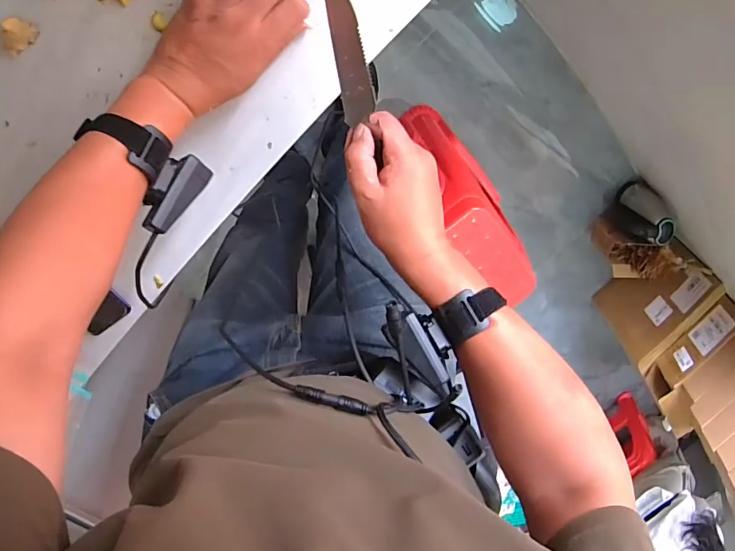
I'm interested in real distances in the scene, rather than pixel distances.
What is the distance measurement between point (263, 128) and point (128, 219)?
0.17 meters

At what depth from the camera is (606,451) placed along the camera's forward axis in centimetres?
33.2

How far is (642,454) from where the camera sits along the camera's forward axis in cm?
199.7

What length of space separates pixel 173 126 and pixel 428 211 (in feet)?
0.71

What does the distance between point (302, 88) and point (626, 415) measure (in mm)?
2226

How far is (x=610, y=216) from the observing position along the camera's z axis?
156.0 cm

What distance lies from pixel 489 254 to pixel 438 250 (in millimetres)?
606

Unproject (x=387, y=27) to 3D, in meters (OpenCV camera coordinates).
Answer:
(0.027, -0.221, 0.404)

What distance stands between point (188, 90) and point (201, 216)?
0.16 m

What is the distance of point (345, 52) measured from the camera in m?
0.35

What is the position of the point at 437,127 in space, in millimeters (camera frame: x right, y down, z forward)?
(191, -379, 1229)

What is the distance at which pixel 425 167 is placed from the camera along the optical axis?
0.40 m

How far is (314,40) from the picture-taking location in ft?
1.32

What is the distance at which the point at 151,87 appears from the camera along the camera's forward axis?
0.34 metres

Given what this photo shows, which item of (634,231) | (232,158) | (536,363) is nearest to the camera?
(536,363)

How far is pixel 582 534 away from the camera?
279 mm

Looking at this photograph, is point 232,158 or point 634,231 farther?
point 634,231

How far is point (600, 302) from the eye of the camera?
173.0 centimetres

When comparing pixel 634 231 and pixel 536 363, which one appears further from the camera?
pixel 634 231

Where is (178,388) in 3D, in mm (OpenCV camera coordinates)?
(-216, 134, 531)

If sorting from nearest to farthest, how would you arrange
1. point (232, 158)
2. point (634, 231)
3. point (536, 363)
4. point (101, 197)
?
point (101, 197)
point (536, 363)
point (232, 158)
point (634, 231)

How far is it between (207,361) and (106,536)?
34.7 centimetres
